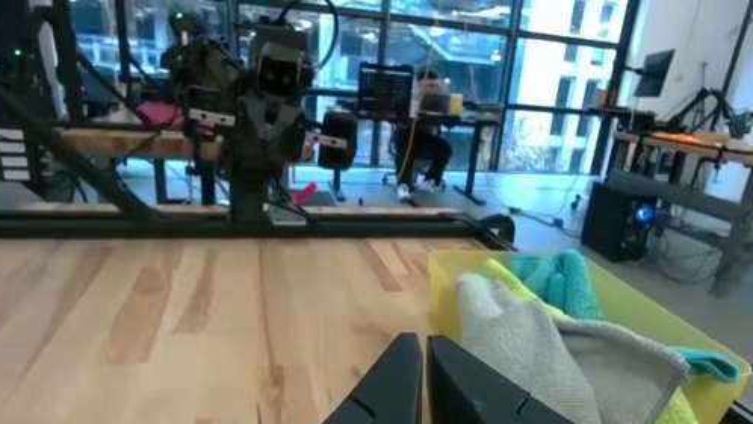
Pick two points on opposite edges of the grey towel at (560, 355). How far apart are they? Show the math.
Actual span ≈ 14.7 cm
Opposite edges: (459, 305), (662, 406)
Span in the image = √((662 − 459)² + (406 − 305)²) = 227 px
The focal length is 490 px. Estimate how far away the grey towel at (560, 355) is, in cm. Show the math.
Depth = focal length × actual span ÷ span in the image = 490 × 14.7 ÷ 227 = 31.7 cm
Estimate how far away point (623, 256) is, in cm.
345.7
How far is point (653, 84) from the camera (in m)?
3.823
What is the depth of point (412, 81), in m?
3.887
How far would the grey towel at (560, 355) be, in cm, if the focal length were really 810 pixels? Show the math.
Depth = focal length × actual span ÷ span in the image = 810 × 14.7 ÷ 227 = 52.5 cm
